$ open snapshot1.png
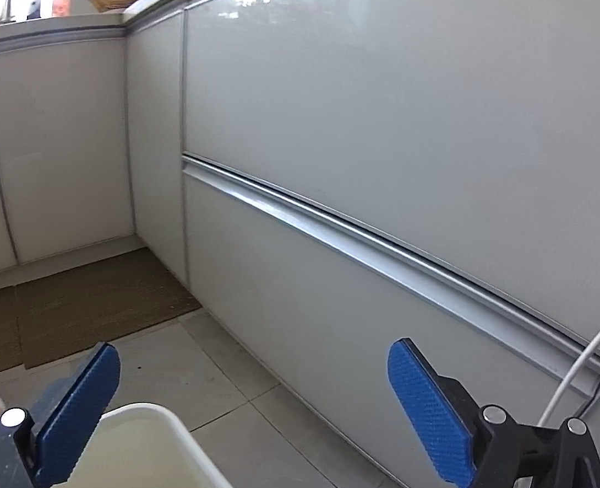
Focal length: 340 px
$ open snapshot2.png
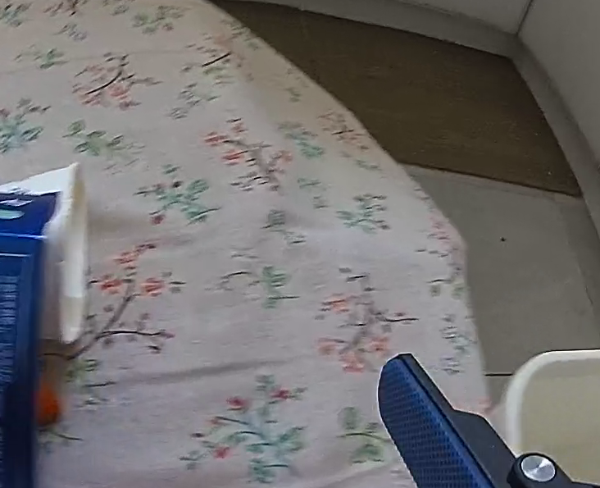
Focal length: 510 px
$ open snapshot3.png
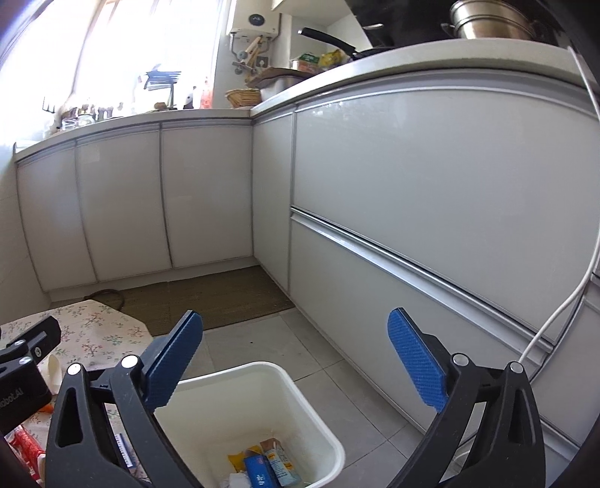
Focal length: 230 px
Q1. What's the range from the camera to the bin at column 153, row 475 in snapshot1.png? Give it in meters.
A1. around 0.311 metres

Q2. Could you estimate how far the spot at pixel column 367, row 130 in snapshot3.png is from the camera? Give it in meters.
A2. around 0.384 metres

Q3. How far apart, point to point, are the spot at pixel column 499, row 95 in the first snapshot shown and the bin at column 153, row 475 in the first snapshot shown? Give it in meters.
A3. around 0.523 metres

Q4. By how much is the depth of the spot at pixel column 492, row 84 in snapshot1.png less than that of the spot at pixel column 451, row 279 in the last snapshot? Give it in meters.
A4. 0.068 metres

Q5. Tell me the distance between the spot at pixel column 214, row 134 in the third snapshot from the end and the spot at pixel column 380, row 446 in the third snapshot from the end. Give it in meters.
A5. around 0.538 metres

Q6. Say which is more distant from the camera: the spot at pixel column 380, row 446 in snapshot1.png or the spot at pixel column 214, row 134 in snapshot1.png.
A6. the spot at pixel column 214, row 134 in snapshot1.png

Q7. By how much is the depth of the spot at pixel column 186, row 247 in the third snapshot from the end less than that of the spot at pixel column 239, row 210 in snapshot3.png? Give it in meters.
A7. 0.300 metres

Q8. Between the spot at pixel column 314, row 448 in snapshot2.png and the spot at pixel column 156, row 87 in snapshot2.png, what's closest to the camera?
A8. the spot at pixel column 314, row 448 in snapshot2.png

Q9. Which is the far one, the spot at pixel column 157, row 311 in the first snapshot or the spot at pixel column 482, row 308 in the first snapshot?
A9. the spot at pixel column 157, row 311 in the first snapshot

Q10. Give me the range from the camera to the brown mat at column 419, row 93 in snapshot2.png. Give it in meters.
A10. around 0.821 metres

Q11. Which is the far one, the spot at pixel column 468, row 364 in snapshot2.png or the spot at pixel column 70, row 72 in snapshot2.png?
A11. the spot at pixel column 70, row 72 in snapshot2.png

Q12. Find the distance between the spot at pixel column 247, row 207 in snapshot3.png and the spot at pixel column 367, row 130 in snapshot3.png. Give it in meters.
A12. around 0.732 metres

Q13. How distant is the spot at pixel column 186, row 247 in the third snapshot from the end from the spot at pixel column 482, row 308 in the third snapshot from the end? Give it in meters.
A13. around 0.603 metres

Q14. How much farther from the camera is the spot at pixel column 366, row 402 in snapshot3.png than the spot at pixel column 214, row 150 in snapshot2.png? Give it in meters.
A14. 0.215 metres

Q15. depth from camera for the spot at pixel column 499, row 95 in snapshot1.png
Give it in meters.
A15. around 0.217 metres

